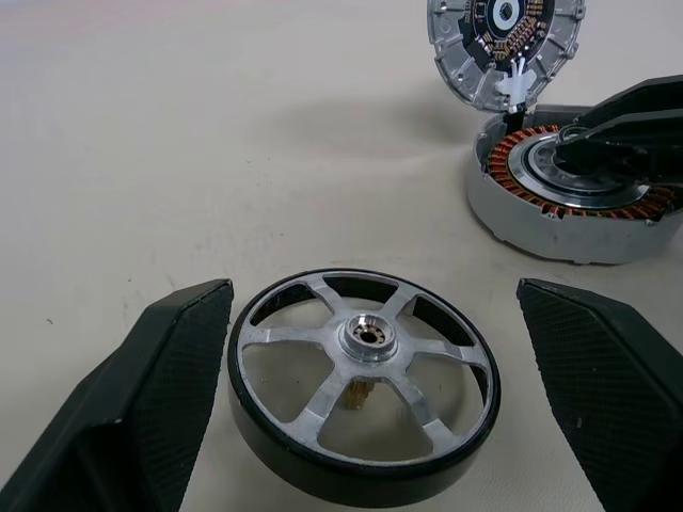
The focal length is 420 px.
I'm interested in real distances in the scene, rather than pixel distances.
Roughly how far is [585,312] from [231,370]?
0.09 meters

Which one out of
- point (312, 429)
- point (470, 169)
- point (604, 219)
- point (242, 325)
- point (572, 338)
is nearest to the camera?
point (572, 338)

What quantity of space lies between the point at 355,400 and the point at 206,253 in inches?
4.02

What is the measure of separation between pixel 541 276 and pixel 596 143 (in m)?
0.06

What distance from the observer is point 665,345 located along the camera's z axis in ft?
0.21

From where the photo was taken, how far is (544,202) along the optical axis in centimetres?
17.9

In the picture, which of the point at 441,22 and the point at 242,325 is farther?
the point at 441,22

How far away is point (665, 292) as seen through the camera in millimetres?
171

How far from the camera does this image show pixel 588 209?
17.5 centimetres

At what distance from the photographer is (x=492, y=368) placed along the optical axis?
0.410 feet

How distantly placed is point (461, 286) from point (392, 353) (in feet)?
0.23

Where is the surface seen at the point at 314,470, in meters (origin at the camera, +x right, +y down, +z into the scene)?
(-0.006, 0.048, 0.096)

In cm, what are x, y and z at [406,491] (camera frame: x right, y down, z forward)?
(1.6, 5.5, 9.8)

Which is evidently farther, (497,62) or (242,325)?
(497,62)

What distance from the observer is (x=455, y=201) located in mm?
216

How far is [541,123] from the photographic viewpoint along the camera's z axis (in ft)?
0.72

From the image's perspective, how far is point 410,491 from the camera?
0.10 meters

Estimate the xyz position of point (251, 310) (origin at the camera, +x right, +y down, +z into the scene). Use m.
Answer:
(-0.028, 0.016, 0.133)

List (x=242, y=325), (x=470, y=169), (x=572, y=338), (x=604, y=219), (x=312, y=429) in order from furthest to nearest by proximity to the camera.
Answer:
(x=470, y=169)
(x=604, y=219)
(x=242, y=325)
(x=312, y=429)
(x=572, y=338)

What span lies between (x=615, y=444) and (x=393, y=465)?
0.05 meters

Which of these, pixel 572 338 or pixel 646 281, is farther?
pixel 646 281

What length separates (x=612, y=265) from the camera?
0.18 m
